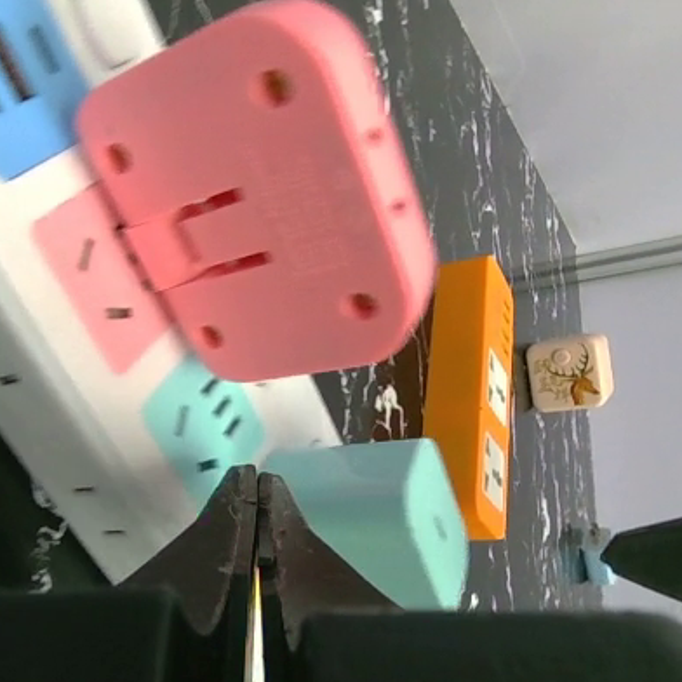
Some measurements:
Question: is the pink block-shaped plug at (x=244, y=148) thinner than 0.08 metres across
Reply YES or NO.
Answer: YES

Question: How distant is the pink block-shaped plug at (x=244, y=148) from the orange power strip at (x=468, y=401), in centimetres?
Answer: I'd say 25.8 centimetres.

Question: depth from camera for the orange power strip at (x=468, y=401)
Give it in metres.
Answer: That's 0.346 metres.

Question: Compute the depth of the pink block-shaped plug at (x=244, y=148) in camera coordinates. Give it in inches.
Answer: It's 4.5 inches away.

